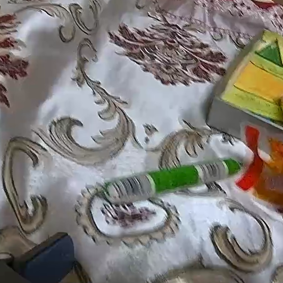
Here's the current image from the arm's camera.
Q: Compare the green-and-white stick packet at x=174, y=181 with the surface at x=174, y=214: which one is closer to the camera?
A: the surface at x=174, y=214
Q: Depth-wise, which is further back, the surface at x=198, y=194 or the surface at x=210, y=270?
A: the surface at x=198, y=194
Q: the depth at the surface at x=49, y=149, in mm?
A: about 233 mm
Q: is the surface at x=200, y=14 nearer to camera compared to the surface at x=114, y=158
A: no
